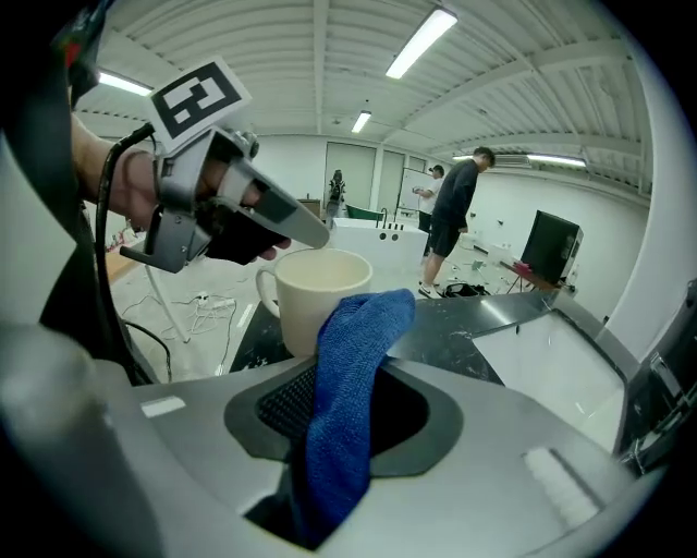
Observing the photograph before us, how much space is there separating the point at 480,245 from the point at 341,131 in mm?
5465

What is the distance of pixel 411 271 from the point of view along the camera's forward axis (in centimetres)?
252.8

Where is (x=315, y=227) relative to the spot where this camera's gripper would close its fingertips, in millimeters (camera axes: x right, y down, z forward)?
(-20, -94, 27)

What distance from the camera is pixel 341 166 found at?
4591mm

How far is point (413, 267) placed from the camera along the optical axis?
271.1 cm

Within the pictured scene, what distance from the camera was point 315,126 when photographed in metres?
3.51

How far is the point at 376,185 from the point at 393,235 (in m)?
3.48

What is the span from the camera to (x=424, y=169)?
478.2 cm

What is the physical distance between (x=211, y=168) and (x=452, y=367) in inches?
11.15

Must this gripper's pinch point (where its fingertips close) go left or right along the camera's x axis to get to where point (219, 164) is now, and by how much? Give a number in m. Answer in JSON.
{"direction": "left", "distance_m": 0.075}

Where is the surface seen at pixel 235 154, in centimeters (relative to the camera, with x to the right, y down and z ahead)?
(-7.2, -7.8, 7.9)

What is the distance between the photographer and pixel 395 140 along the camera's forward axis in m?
3.87

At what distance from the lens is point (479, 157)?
3.931 ft

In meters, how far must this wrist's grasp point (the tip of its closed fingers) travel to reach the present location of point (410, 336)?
0.13

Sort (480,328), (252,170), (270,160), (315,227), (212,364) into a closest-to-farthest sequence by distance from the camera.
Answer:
(252,170), (315,227), (480,328), (212,364), (270,160)

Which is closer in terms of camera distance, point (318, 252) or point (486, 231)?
point (318, 252)

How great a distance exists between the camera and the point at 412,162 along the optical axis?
4656 millimetres

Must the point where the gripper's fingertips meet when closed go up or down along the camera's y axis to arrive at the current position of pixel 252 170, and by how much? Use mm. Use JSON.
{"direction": "up", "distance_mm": 122}

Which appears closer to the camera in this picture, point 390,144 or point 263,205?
point 263,205

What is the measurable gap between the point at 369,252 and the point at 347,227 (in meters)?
0.52

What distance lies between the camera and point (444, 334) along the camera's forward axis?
0.656 ft

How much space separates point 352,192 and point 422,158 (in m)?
2.69

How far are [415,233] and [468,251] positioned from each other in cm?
296.3

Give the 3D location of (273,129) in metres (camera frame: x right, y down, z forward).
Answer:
(-2.047, -4.091, 3.444)

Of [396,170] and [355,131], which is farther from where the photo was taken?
[396,170]

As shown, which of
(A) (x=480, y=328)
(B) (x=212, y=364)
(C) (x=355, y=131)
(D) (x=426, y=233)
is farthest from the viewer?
(C) (x=355, y=131)

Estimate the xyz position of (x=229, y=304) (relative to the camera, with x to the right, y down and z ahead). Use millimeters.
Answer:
(-1221, 297, 1476)
